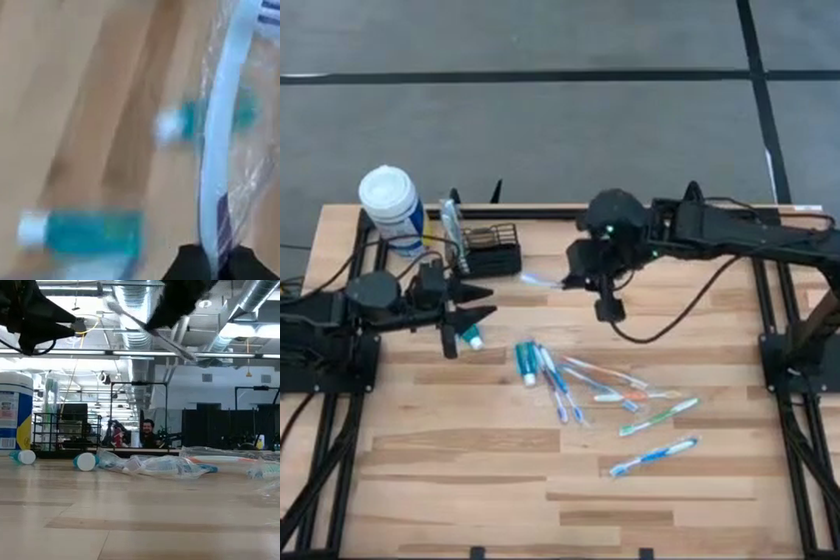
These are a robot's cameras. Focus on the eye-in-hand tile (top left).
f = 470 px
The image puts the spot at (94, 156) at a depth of 39.8 cm.
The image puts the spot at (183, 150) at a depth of 40.7 cm.
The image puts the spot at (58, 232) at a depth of 35.4 cm.
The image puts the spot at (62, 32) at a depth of 46.3 cm.
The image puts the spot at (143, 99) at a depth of 43.1 cm.
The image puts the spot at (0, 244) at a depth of 35.6 cm.
